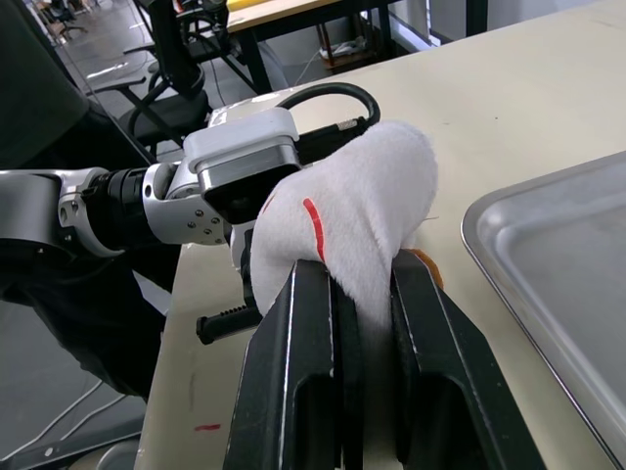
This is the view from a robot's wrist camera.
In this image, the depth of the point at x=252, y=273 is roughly 0.11 m.
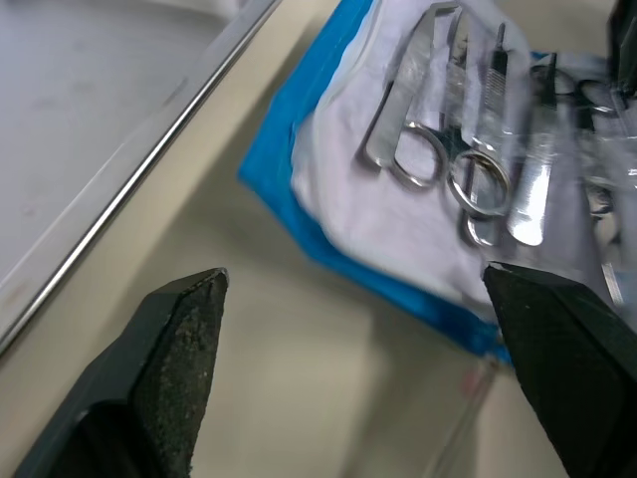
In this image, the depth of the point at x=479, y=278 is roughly 0.11 m.
